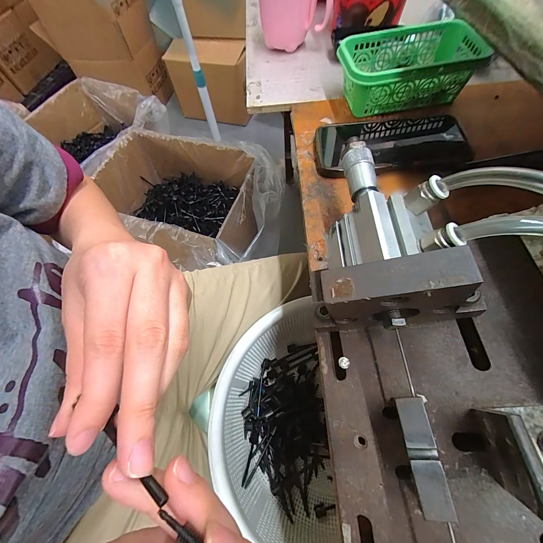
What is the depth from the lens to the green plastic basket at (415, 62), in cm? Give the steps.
Opposite edges: (342, 77), (493, 53)
Actual span across the view ≈ 19.4 cm
Span in pixels = √((493 - 342)² + (77 - 53)²) = 153 px
Focal length ≈ 250 px
Depth = focal length · actual span / span in pixels = 250 · 19.4 / 153 = 31.7 cm
